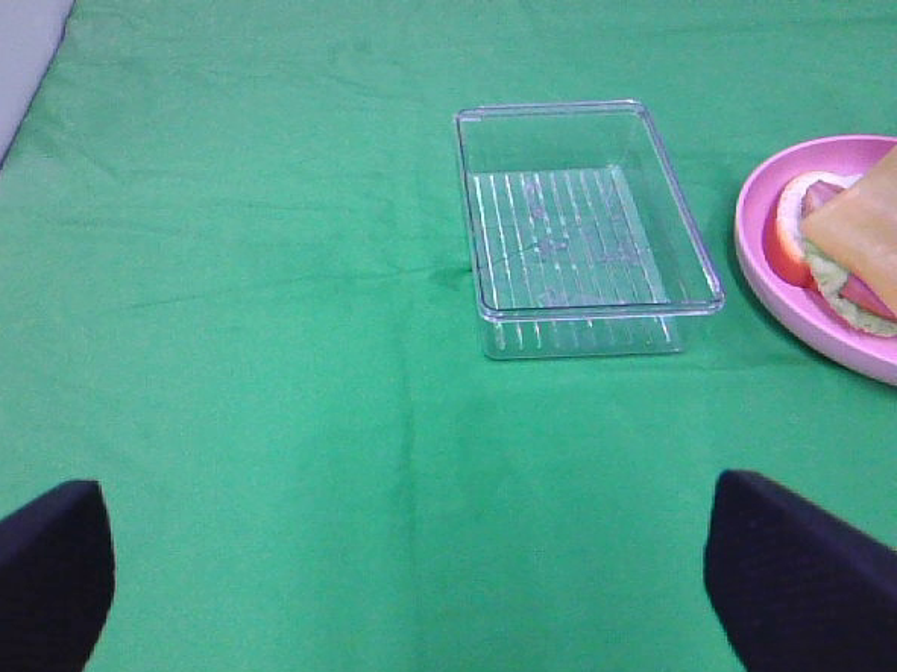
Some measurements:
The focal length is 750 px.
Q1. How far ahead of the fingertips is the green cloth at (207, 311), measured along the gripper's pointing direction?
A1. around 34.6 centimetres

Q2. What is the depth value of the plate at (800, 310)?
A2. around 43.5 centimetres

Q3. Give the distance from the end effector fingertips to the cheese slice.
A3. around 43.5 centimetres

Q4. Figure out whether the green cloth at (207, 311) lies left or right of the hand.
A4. left

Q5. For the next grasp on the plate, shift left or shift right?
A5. right

